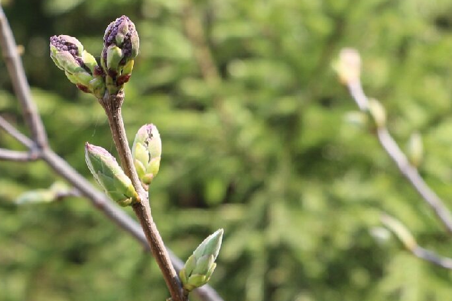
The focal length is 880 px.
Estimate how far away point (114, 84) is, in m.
0.165
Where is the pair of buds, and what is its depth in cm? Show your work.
Location: (108, 61)
Edges: (61, 69), (139, 47)
Apparent span = sqrt((139 - 61)^2 + (69 - 47)^2) = 81 px
True span: about 1.5 cm
Depth = focal length * true span / apparent span = 880 * 1.5 / 81 = 16.3 cm
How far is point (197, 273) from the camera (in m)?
0.177
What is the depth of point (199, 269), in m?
0.177
